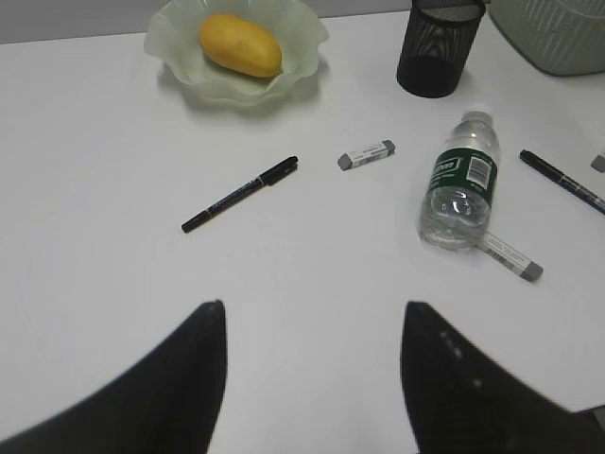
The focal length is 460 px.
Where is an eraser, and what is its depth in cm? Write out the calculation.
Pixel: (381, 150)
Edges: (339, 164), (394, 145)
Size in the image = sqrt((394 - 339)^2 + (164 - 145)^2) = 58 px
Physical size: about 6.6 cm
Distance from the camera = focal length * physical size / size in the image = 460 * 6.6 / 58 = 52.3 cm
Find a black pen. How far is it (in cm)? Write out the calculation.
Pixel: (267, 179)
Edges: (182, 230), (297, 161)
Size in the image = sqrt((297 - 182)^2 + (230 - 161)^2) = 134 px
Physical size: about 13.8 cm
Distance from the camera = focal length * physical size / size in the image = 460 * 13.8 / 134 = 47.4 cm
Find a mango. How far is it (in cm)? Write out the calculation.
Pixel: (238, 44)
Edges: (200, 29), (281, 62)
Size in the image = sqrt((281 - 200)^2 + (62 - 29)^2) = 87 px
Physical size: about 11.0 cm
Distance from the camera = focal length * physical size / size in the image = 460 * 11.0 / 87 = 58.2 cm
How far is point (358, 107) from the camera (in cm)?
56.6
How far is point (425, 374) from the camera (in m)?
0.10
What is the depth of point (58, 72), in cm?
58.6
